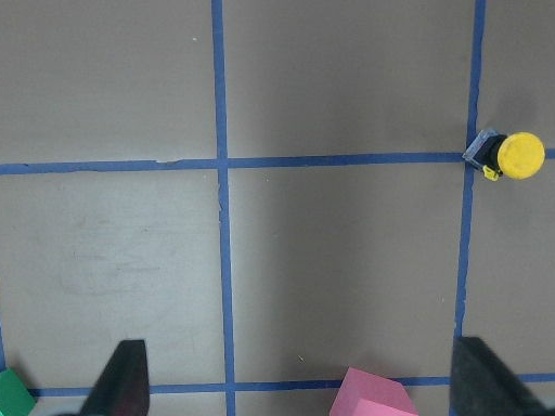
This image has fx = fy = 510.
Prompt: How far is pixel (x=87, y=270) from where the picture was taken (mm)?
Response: Maybe 502 mm.

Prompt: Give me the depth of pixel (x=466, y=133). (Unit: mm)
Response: Roughly 492 mm from the viewpoint.

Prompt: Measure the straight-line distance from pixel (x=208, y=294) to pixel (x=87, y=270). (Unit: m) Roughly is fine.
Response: Close to 0.12 m.

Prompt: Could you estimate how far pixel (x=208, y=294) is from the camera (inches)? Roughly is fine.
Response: I'd estimate 20 in.

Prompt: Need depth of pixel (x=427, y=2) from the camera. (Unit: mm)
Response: It's 469 mm away.

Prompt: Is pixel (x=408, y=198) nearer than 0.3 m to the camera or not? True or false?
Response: false

